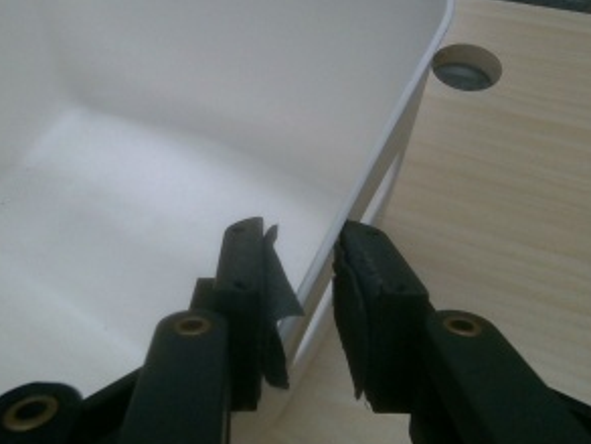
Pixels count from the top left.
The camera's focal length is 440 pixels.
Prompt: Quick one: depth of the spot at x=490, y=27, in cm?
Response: Maybe 35.3 centimetres.

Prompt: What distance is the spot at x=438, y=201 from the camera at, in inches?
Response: Depth: 11.0 inches.

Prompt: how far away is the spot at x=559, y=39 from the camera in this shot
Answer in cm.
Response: 34.4 centimetres, roughly.

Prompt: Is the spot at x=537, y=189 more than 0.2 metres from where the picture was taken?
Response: yes

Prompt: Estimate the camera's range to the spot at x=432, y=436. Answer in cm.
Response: Its depth is about 7.0 centimetres.

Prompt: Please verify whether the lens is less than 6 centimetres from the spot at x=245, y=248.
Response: no

